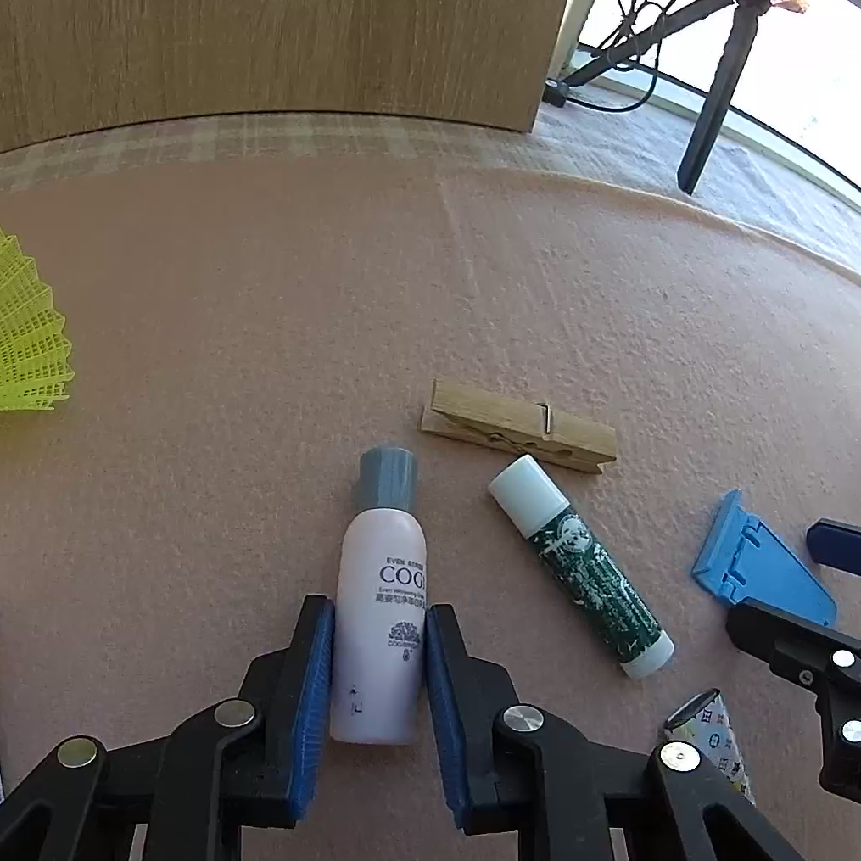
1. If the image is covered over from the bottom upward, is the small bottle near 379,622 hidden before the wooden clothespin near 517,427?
yes
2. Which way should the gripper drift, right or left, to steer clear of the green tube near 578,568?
left
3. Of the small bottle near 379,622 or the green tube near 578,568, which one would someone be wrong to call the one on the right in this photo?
the small bottle
